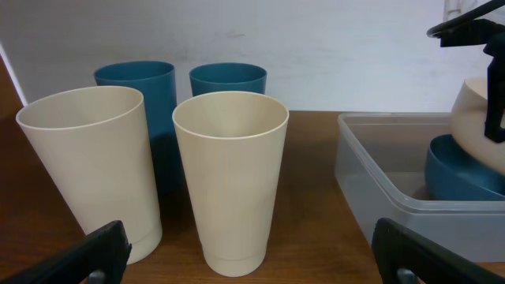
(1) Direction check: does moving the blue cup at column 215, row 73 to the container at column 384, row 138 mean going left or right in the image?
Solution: right
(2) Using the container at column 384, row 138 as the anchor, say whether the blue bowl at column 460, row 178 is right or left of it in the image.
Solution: right
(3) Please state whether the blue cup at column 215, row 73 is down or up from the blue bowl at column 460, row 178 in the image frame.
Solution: up
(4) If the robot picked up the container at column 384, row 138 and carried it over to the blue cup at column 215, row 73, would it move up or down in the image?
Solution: up
